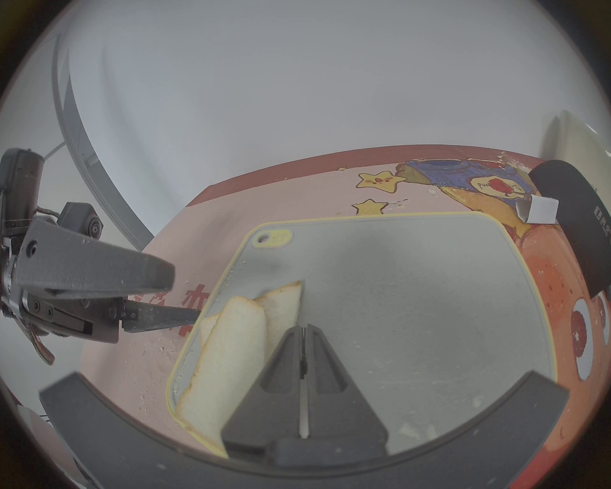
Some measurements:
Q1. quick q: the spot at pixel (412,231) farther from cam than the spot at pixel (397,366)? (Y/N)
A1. Y

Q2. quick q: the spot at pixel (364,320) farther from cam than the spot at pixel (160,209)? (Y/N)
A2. N

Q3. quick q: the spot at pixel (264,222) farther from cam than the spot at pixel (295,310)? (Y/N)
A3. Y

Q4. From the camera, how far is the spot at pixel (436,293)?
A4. roughly 7.9 cm

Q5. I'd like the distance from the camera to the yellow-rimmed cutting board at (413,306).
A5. roughly 8.0 cm

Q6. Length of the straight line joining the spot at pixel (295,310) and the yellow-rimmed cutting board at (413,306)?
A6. roughly 7.0 cm

